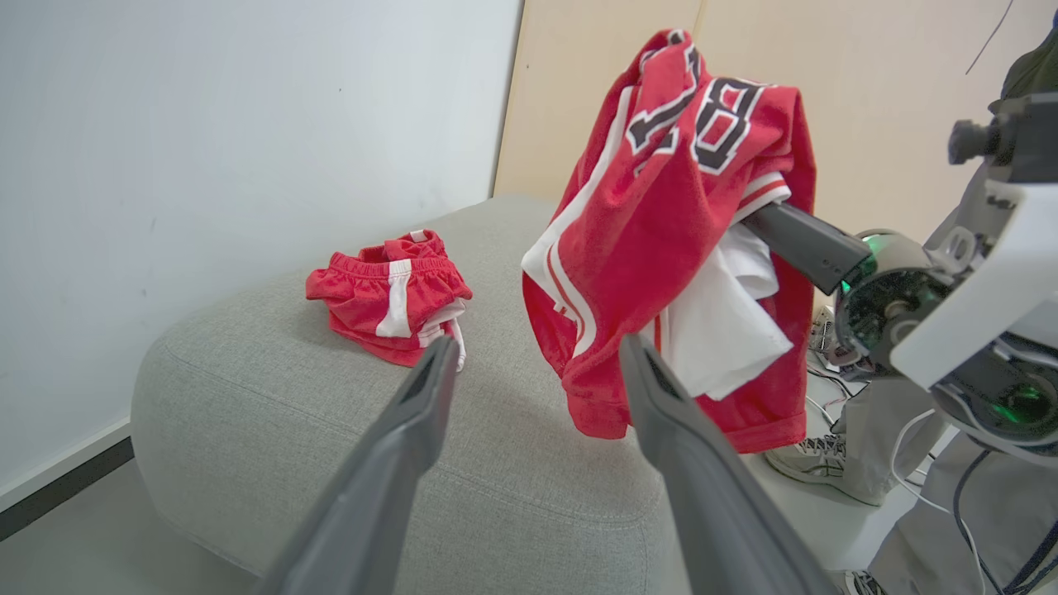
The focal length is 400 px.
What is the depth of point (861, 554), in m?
0.71
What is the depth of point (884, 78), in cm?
102.6
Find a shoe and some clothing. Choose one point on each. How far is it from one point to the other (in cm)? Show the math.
Shoe: pixel (810, 461), depth: about 83.1 cm
Clothing: pixel (394, 290), depth: about 36.9 cm
Offset across the image: about 78.8 cm
Depth offset = 83.1 - 36.9 = 46.2 cm
Distance = sqrt(offset across the image^2 + depth offset^2) = sqrt(78.8^2 + 46.2^2) = 91.3 cm
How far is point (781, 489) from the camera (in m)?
0.81
